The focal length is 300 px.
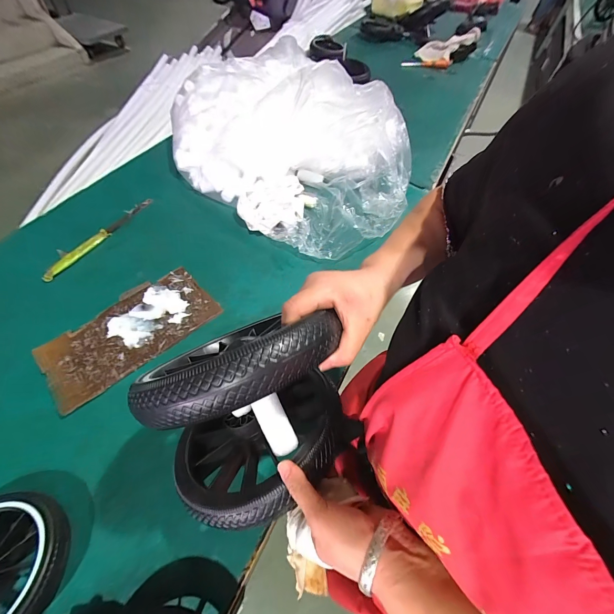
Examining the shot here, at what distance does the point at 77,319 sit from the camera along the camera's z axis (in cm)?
59.5

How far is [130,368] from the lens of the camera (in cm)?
51.9

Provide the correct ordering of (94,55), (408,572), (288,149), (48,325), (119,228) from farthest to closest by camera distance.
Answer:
(94,55), (288,149), (119,228), (48,325), (408,572)

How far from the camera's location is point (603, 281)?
0.142 metres

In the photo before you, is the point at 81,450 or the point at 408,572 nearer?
the point at 408,572

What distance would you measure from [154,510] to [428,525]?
1.273ft

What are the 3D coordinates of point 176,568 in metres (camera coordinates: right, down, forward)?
(-0.166, 0.334, 0.385)

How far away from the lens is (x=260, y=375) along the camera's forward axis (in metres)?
0.232

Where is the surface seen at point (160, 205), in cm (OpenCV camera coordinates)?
(-36.2, -25.1, 74.3)

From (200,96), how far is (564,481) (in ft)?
3.333

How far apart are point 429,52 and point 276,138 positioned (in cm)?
103.5

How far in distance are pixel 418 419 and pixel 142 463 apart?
0.439 m

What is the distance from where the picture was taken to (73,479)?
43.1cm

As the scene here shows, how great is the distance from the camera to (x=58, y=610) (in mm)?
359

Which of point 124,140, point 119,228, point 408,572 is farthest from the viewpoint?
point 124,140

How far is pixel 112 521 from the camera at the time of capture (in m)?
0.407

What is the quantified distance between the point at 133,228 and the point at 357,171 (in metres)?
0.570

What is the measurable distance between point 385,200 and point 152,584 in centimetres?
80.9

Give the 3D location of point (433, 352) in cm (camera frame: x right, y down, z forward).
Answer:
(8.7, 3.2, 20.6)

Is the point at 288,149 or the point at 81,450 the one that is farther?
the point at 288,149

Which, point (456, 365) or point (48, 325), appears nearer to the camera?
point (456, 365)

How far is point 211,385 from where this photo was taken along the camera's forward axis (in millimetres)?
228

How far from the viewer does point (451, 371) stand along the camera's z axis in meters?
0.194
